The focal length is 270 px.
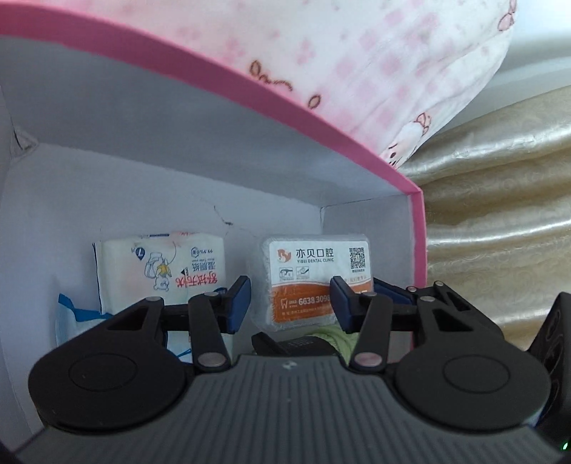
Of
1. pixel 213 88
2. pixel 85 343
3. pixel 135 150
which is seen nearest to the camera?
pixel 85 343

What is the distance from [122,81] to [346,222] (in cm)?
22.3

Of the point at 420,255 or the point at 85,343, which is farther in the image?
the point at 420,255

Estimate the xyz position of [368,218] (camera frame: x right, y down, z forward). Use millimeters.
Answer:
(74, -1, 237)

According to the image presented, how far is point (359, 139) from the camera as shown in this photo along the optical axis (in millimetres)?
210

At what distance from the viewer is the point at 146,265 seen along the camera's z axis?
0.130 meters

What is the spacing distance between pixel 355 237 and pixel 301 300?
0.057m

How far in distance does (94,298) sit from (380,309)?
5.90 inches

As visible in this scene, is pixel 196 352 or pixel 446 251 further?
pixel 446 251

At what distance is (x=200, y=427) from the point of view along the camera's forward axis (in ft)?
0.128

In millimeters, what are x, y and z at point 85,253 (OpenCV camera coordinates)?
(-117, 20, 120)

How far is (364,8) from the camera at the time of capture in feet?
0.407

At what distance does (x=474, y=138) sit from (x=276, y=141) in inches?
16.75

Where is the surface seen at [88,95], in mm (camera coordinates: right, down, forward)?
(-77, -48, 73)

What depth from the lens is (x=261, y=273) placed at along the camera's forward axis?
0.138 metres

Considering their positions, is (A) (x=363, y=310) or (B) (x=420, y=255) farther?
(B) (x=420, y=255)

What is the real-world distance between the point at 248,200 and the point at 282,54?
0.115 m

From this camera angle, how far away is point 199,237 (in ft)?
0.518

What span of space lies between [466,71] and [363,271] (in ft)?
0.803

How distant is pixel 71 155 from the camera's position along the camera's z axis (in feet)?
0.382

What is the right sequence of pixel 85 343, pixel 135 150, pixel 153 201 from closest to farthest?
pixel 85 343, pixel 135 150, pixel 153 201

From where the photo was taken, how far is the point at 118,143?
0.121 meters

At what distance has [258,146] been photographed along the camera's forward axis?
13.3cm
